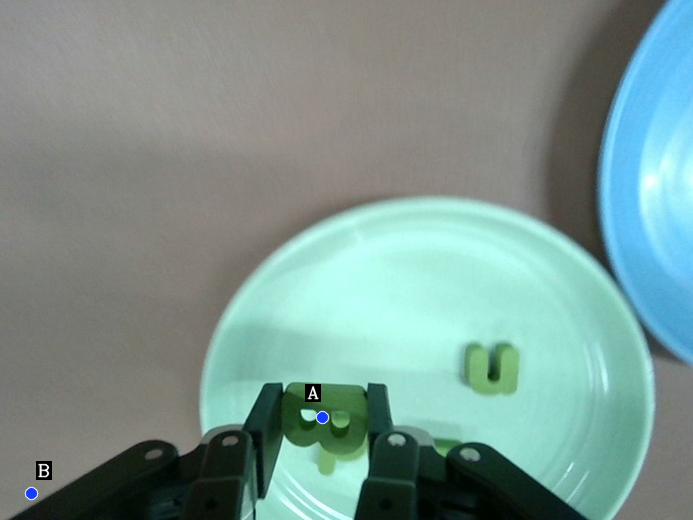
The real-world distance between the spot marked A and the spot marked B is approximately 7.8 inches.
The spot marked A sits 5.8 inches from the camera.
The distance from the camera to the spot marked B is 9.1 inches.
